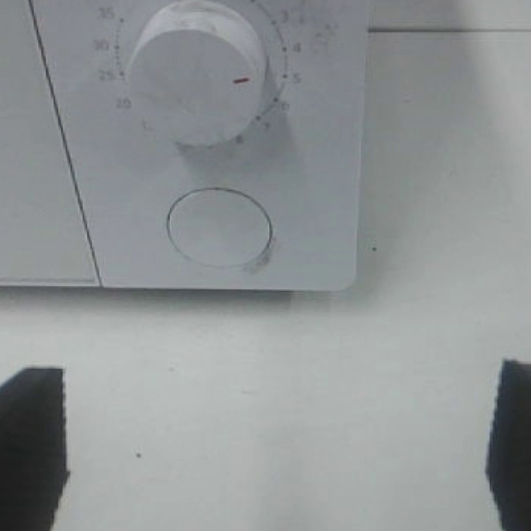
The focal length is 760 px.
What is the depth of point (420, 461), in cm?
24.0
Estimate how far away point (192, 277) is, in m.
0.273
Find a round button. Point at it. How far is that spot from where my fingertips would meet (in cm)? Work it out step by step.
Where the fingertips would meet: pixel (280, 420), depth ≈ 12.0 cm
Round button: pixel (219, 225), depth ≈ 25.6 cm
Ahead = object depth − fingertip depth = 25.6 − 12.0 = 13.6 cm
Right of the fingertips ≈ -2.0 cm
Down from the fingertips ≈ -3.0 cm
Total distance = √(ahead² + right² + down²) = √(13.6² + (-2.0)² + (-3.0)²) = 14.1 cm
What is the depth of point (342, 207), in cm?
24.9
